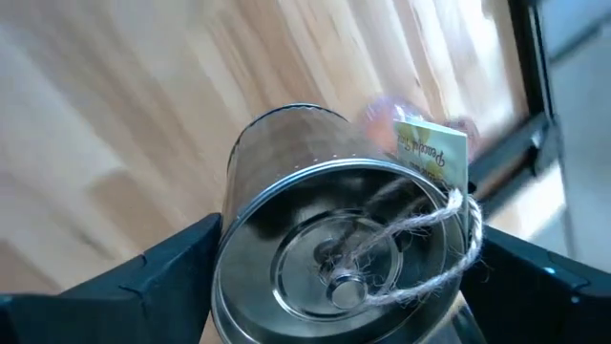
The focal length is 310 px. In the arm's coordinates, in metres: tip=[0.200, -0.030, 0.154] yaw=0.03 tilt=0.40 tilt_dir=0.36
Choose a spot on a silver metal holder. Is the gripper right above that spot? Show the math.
Silver metal holder: at (340, 239)
Where the gripper would land: (341, 224)
Gap right in the image ~ -0.010 m
Gap up in the image ~ 0.004 m
Image right, in the arm's axes = (cos(yaw), sin(yaw)) = (cos(0.03), sin(0.03)) = (1.000, 0.030)
Image up, in the arm's axes = (-sin(yaw), cos(yaw)) = (-0.030, 1.000)
Move = gap right * image right + gap up * image up = -0.010 * (1.000, 0.030) + 0.004 * (-0.030, 1.000) = (-0.010, 0.004) m
Goal = tip + move = (0.200, -0.030) + (-0.010, 0.004) = (0.190, -0.026) m
Length of the move = sqrt((-0.010)**2 + 0.004**2) = 0.011 m
Lined up (within 0.02 m)? 0.011 < 0.02, so yes
